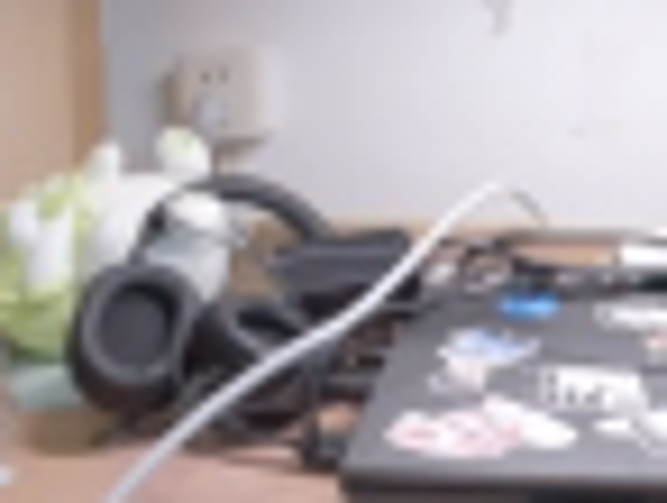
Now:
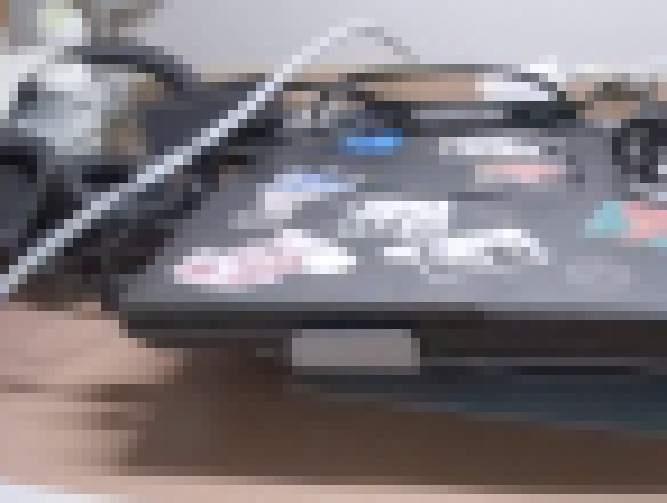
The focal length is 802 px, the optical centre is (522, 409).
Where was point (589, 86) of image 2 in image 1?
out of view
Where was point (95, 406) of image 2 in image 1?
out of view
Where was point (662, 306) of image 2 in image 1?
out of view
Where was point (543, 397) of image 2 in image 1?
out of view
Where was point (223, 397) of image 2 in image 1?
out of view
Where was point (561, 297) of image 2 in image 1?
out of view
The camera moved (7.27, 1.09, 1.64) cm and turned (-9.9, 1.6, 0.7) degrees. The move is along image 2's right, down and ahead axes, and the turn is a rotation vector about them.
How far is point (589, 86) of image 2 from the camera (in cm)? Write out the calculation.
Same point in image 1: out of view, so can't triangulate
Depth by eye ~ 47.0 cm
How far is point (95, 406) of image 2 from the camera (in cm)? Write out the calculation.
Same point in image 1: out of view, so can't triangulate
Depth by eye ~ 31.0 cm
